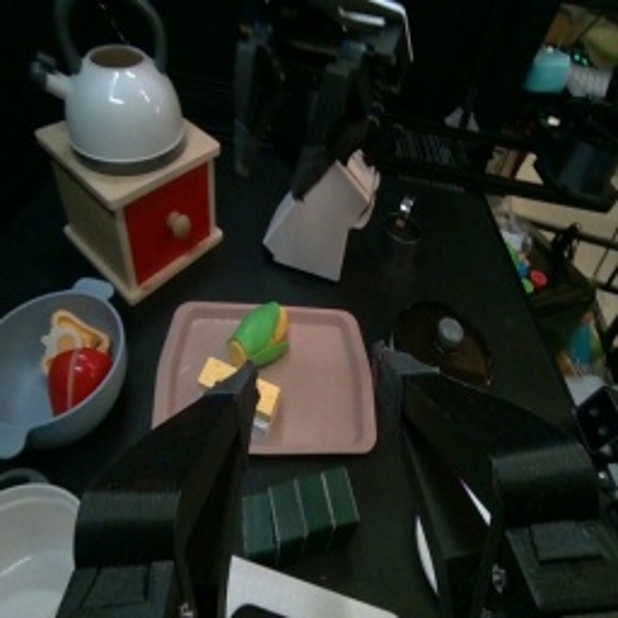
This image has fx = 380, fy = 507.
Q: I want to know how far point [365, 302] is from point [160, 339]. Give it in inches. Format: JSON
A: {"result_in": 10.0}
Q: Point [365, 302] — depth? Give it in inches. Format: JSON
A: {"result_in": 19.5}
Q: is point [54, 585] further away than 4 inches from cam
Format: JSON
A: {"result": true}
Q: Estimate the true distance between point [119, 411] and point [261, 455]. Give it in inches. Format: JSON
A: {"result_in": 5.7}
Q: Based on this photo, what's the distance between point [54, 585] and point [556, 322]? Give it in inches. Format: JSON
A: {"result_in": 32.0}
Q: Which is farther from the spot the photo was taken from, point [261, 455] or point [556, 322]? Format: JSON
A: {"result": "point [556, 322]"}
